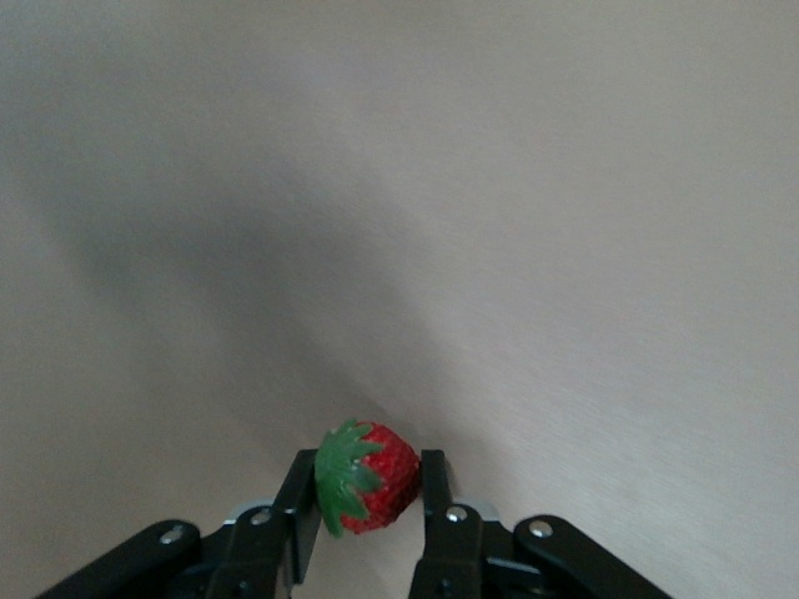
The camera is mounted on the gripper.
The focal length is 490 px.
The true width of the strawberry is 1.2 inches.
